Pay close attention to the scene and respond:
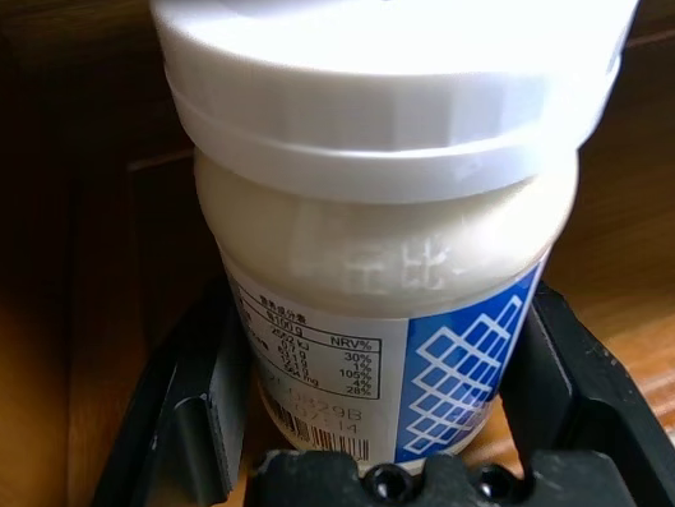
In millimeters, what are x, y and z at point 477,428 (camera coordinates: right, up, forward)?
(27, -33, 94)

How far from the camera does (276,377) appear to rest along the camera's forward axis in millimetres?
82

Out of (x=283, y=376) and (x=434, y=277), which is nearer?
(x=434, y=277)

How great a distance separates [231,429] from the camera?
79mm

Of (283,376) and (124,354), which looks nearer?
(283,376)

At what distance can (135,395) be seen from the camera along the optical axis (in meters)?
0.07

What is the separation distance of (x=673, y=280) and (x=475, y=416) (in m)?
0.09

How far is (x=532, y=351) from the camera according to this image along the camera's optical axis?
3.18 inches

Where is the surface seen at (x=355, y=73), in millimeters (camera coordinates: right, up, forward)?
(2, 17, 47)

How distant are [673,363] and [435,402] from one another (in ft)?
0.27

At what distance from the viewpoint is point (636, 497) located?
0.208ft

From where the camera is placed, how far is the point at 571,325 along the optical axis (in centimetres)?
7.9

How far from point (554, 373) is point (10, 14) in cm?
18.5

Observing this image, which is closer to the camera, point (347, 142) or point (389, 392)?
point (347, 142)

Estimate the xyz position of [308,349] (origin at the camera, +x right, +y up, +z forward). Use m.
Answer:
(-0.004, -0.013, 0.069)

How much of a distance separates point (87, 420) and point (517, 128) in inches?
4.74

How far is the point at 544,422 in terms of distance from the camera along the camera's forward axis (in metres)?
0.08

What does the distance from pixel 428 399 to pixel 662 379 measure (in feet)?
0.27

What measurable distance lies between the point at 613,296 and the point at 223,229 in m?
0.12

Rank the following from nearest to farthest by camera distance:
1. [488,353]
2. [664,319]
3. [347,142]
[347,142], [488,353], [664,319]

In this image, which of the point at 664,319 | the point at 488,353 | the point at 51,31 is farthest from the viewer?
the point at 51,31

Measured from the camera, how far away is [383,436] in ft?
0.27

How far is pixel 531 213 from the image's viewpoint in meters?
0.06
